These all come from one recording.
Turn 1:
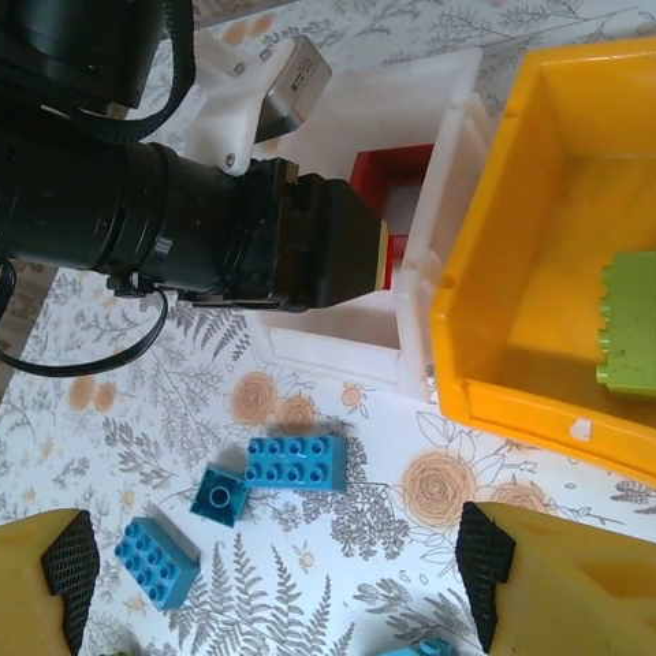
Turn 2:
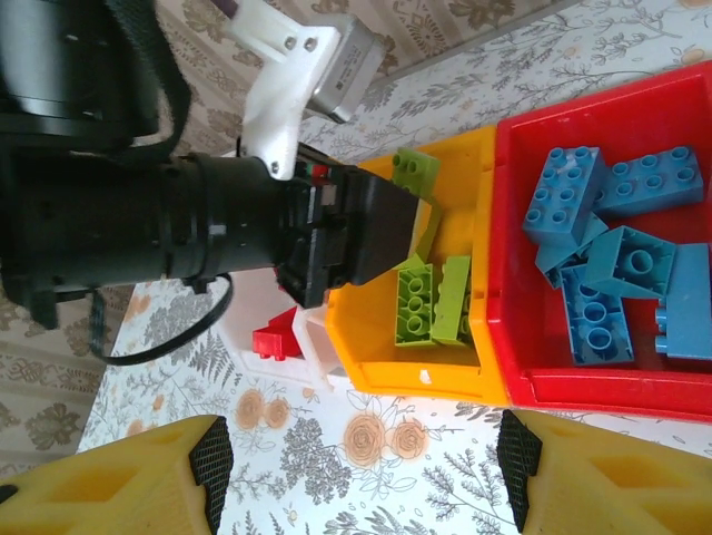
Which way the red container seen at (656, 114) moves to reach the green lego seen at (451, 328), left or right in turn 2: left.
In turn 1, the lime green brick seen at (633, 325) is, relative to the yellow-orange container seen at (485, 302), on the right.
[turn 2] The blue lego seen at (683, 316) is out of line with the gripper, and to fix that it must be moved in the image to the left.
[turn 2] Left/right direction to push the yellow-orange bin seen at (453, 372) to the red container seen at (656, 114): right.
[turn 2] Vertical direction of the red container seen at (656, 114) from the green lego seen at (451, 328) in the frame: up
